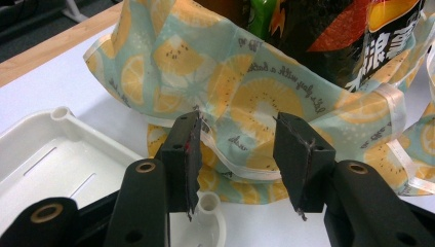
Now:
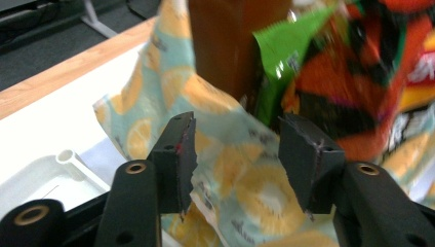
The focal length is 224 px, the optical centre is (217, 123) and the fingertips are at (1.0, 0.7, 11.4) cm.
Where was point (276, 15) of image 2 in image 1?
out of view
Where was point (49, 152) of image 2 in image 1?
[43, 110]
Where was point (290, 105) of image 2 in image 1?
[277, 23]
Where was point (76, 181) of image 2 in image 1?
[73, 141]
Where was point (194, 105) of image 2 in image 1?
[184, 21]
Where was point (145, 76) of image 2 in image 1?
[133, 12]
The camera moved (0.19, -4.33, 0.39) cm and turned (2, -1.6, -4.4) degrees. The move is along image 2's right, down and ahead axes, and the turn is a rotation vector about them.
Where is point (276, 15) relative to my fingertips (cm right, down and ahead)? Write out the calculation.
Match in image 1: out of view, so can't triangulate
Depth by eye: about 14.4 cm
Right of the camera = (x - centre x) * depth / focal length = (276 - 217) * 14.4 / 224 = 3.8 cm
Down from the camera = (y - centre y) * depth / focal length = (15 - 123) * 14.4 / 224 = -6.9 cm
From the fingertips = (right, down, depth) - fingertips = (3.8, -6.9, 14.4) - (1.0, 0.7, 11.4) = (2.8, -7.6, 3.0) cm
If I closed now, would that point be between the fingertips? no
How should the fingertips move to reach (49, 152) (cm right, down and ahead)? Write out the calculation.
Match in image 1: (43, 110)
Lens distortion: small
Corrected for the turn = (43, 110) rotated by (-2, 1.6, 4.4) degrees = (54, 105)
Disparity in y = 105 - 152 = -47 px
Pixels from centre = 105 - 123 = -18 px
Depth = (focal length * move down - pixels from centre * move ahead) / disparity = (224 * (-4.33) - (-18) * 0.39) / (-47) = (-969.92 - (-7.02)) / (-47) = -962.9 / (-47) = 20.5 cm
Right of the camera: about -15.6 cm
Down from the camera: about 2.7 cm
From the fingertips = (right, down, depth) - fingertips = (-15.6, 2.7, 20.5) - (1.0, 0.7, 11.4) = (-16.6, 2.0, 9.1) cm
If I closed now, would that point be between the fingertips? no
